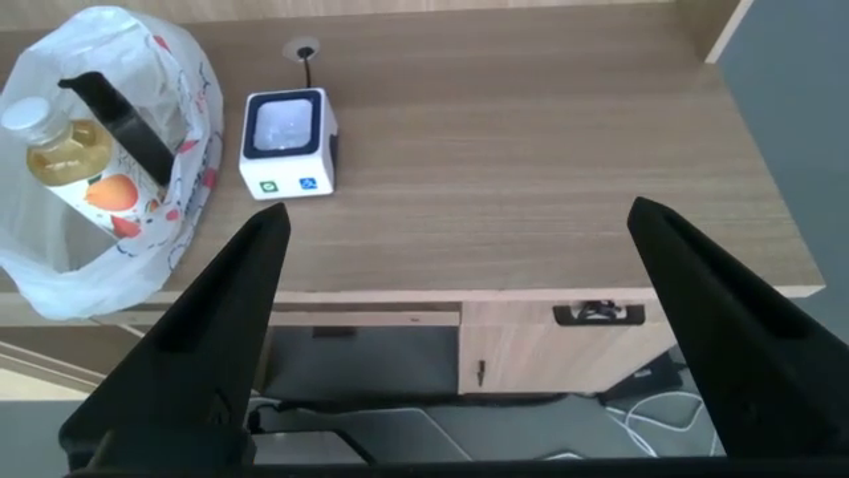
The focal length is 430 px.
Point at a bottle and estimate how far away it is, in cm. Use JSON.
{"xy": [81, 165], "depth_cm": 37.0}
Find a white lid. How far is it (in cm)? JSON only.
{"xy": [36, 124], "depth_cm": 33.8}
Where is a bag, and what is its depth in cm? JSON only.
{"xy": [84, 276], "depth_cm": 38.9}
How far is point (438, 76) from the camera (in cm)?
60.0
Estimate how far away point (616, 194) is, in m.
0.482
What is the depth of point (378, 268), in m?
0.445
